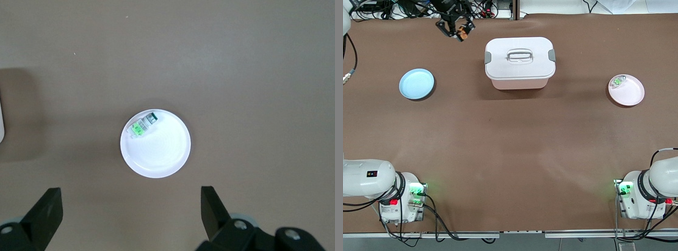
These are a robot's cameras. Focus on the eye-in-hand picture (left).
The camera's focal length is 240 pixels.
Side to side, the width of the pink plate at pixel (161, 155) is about 18.7 centimetres.
